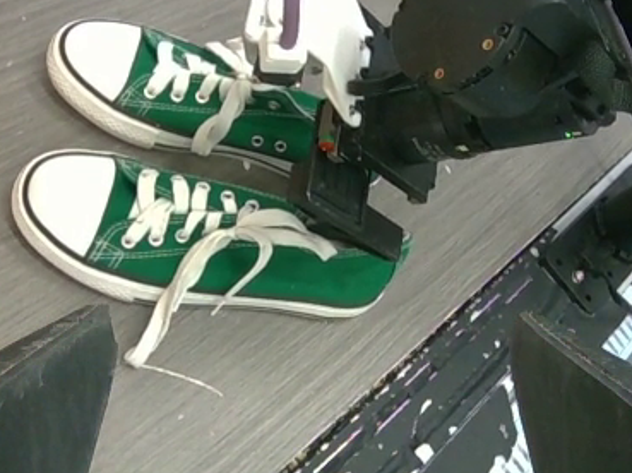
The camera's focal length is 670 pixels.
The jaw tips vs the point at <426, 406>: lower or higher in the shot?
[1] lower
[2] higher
[2]
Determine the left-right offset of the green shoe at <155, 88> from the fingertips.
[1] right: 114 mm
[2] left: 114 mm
[2]
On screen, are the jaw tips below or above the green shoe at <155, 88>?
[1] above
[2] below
[2]
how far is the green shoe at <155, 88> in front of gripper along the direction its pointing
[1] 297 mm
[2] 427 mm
[1]
